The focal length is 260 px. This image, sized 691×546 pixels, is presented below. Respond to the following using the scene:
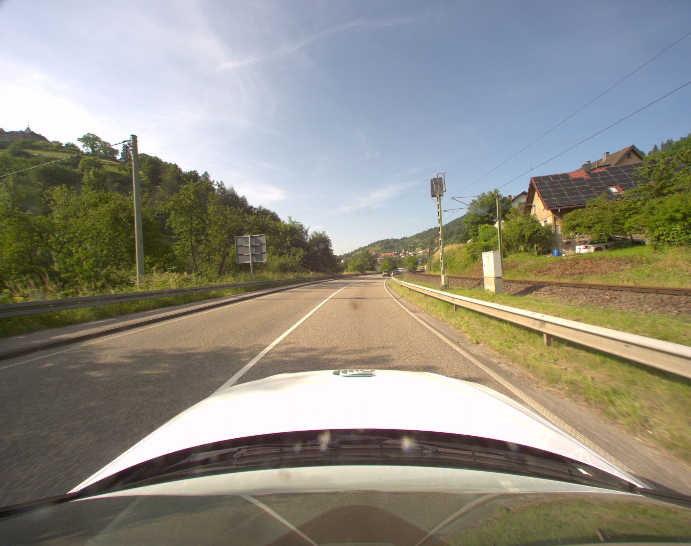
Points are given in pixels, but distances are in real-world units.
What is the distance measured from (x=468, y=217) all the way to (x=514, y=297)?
45.3m

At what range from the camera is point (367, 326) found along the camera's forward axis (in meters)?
7.32

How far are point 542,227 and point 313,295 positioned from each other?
83.7 feet

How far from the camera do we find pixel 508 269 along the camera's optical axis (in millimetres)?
22899

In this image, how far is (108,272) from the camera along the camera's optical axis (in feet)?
48.9

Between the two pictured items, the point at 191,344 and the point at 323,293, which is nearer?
the point at 191,344

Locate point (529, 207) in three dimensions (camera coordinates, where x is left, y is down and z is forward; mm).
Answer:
(-23823, -8452, 34376)

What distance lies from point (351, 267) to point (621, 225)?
5664 cm

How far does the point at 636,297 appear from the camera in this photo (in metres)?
6.65

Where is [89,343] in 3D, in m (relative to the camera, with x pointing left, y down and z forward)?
(5.62, 1.53, 5.56)

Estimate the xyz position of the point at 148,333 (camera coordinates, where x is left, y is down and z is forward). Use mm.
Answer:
(5073, 1541, 6496)

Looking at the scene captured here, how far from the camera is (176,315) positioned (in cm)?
870

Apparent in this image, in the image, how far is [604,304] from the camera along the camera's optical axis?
707 cm

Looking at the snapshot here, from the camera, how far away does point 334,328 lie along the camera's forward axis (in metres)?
7.00

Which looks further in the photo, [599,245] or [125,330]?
[599,245]

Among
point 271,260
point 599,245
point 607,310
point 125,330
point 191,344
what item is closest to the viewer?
point 191,344

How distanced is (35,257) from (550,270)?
1644 inches

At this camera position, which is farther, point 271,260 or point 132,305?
point 271,260

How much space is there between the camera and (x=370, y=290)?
68.9ft

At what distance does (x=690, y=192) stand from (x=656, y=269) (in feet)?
29.0

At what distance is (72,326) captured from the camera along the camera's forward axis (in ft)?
22.1

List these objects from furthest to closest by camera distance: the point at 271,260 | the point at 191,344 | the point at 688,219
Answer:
the point at 271,260, the point at 688,219, the point at 191,344

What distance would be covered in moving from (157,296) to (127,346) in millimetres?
5694
